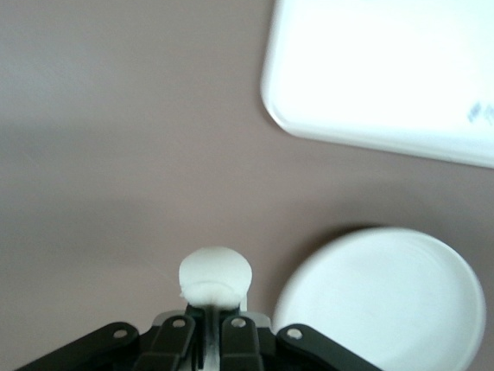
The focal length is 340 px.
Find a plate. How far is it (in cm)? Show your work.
Pixel: (382, 306)
Endpoints: (303, 263), (482, 337)
Span in the image = sqrt((482 - 303)^2 + (337 - 263)^2) = 194 px
Actual span: about 20.0 cm
Depth = focal length * actual span / span in the image = 340 * 20.0 / 194 = 35.1 cm
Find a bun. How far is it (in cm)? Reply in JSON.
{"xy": [214, 274], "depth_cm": 13.9}
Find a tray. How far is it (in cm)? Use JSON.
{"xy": [399, 67], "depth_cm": 28.6}
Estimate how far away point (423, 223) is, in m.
0.321
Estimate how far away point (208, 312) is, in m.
0.135
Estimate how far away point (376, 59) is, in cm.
28.4
